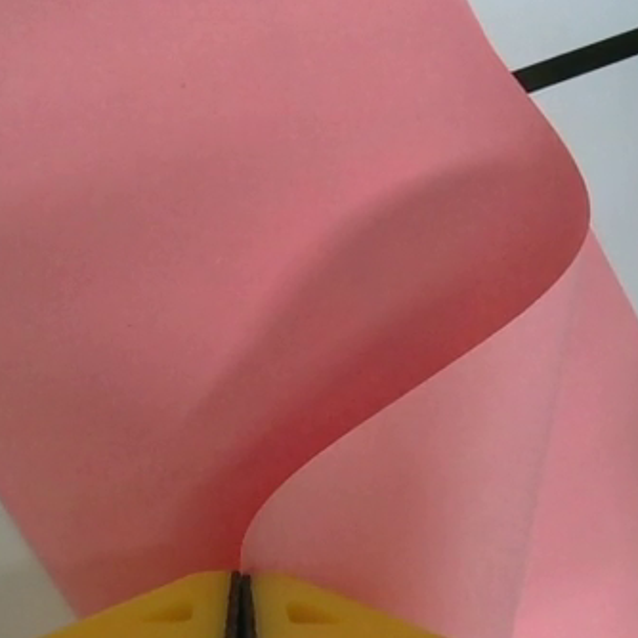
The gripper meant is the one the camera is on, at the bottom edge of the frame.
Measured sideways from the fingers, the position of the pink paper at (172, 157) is 0.4 in left.
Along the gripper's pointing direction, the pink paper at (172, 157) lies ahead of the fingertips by 1.4 in.
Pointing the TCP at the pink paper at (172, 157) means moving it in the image up.
